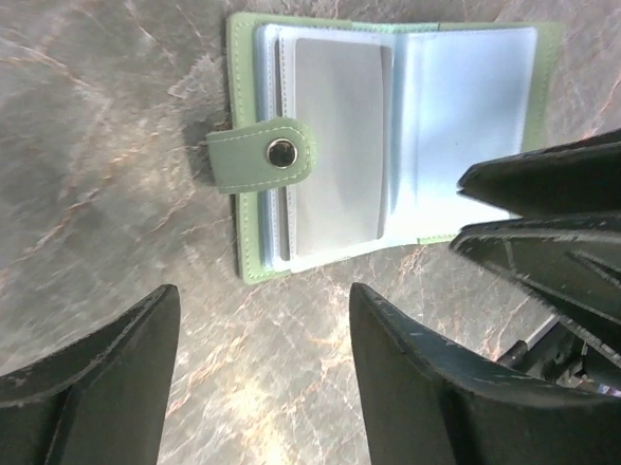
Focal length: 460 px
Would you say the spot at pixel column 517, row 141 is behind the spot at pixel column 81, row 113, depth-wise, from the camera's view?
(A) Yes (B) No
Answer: (A) Yes
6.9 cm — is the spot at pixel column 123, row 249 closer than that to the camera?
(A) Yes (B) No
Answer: (B) No
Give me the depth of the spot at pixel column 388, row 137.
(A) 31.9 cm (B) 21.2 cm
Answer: (B) 21.2 cm
